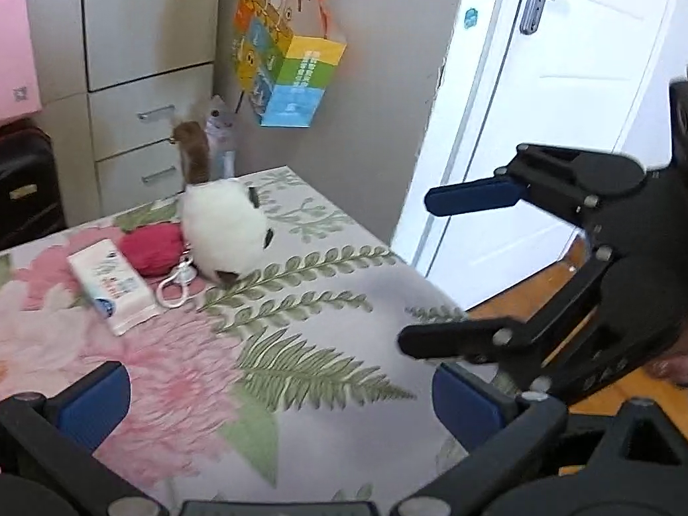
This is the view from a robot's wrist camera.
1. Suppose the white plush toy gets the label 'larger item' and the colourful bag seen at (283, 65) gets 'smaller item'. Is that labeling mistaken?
yes
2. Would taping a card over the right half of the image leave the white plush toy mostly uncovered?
yes
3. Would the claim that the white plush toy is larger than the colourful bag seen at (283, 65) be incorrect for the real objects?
yes
